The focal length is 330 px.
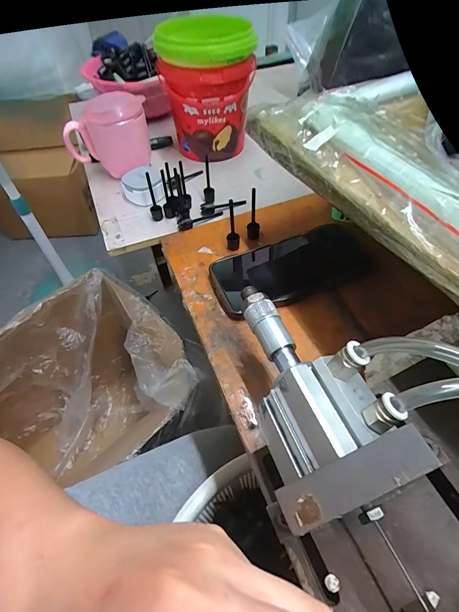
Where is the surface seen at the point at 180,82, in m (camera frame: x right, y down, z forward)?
(-0.063, -0.287, 0.421)

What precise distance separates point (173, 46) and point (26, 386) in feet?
2.511

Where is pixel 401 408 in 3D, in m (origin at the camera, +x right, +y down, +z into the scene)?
(0.083, 0.049, 0.158)

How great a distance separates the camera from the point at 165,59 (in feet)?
1.395

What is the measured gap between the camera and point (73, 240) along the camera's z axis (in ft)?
4.815

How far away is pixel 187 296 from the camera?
343 mm

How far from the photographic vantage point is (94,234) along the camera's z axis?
1.464 meters

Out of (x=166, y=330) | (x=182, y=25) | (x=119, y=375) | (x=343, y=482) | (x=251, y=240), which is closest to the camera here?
(x=343, y=482)

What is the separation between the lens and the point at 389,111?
0.911 feet

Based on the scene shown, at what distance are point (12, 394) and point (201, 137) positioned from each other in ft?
2.379

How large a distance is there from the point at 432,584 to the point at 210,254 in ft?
1.040

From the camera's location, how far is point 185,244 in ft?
1.284

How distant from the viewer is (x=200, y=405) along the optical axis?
1.940 ft

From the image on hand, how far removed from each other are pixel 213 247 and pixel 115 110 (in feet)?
0.711

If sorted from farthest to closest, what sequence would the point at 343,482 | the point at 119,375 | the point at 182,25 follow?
the point at 119,375 > the point at 182,25 > the point at 343,482

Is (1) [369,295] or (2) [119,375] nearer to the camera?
(1) [369,295]

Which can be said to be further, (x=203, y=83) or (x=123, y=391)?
(x=123, y=391)

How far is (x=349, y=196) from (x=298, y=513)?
189mm

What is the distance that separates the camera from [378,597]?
0.174 meters

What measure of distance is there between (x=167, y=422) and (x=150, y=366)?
12.8 cm

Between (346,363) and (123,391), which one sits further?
(123,391)

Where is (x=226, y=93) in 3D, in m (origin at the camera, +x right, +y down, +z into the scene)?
(-0.004, -0.281, 0.434)

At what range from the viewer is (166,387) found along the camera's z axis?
0.605m
